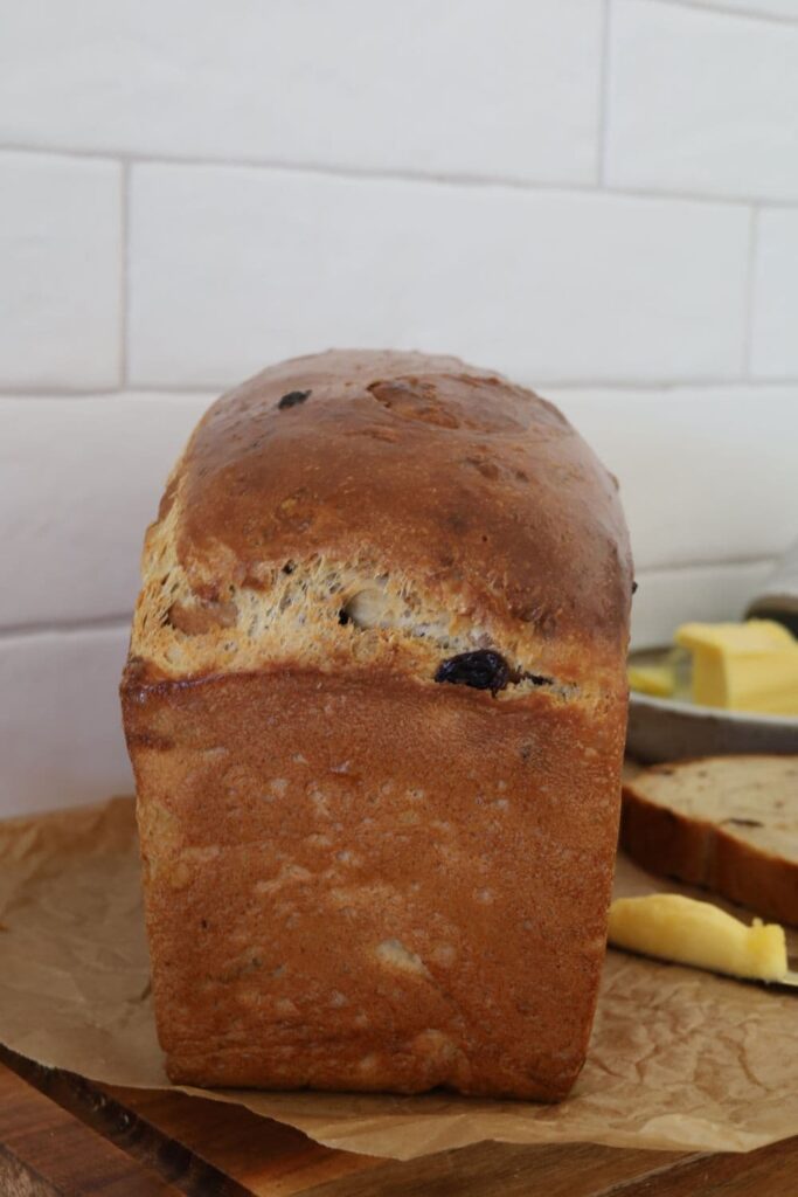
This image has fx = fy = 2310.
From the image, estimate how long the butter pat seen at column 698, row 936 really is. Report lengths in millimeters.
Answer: I'd put the butter pat seen at column 698, row 936 at 45 mm.
